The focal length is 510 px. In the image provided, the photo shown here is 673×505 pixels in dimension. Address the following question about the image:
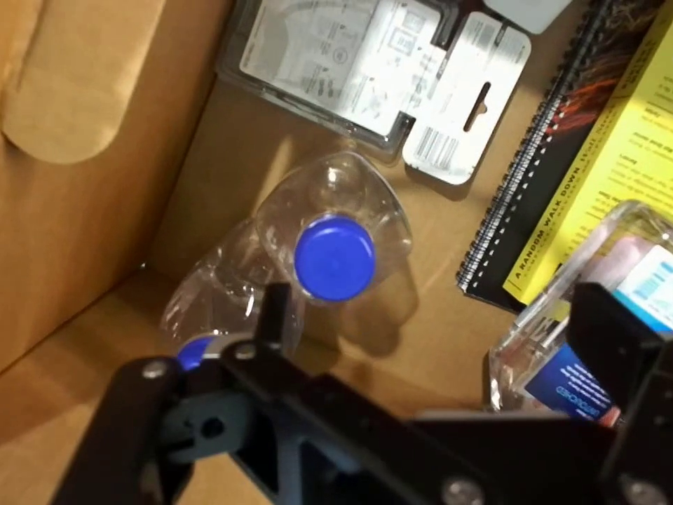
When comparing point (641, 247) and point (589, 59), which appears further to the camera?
point (589, 59)

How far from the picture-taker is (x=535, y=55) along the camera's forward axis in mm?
332

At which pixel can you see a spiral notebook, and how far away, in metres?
[503, 211], 0.355 metres

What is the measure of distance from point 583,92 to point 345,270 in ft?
0.77

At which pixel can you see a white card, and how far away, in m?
[335, 64], 0.321 m

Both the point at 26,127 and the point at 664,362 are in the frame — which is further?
the point at 26,127

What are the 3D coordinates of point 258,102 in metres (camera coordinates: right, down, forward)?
(-0.052, -0.100, 0.343)

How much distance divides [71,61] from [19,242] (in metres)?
0.07

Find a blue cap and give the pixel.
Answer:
(335, 257)

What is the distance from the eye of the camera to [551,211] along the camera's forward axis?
344 millimetres

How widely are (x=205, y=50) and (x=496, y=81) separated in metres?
0.18

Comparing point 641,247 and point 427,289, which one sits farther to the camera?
point 427,289

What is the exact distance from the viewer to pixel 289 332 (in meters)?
0.14

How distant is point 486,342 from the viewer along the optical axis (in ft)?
1.27

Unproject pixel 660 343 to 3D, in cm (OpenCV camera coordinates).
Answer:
(8.0, 2.2, 12.6)

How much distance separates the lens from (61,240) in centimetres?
21.8

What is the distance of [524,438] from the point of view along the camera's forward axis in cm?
9.1

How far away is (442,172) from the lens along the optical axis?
33.4 centimetres

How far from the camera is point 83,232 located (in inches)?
9.35

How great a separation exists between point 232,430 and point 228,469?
11.7 cm
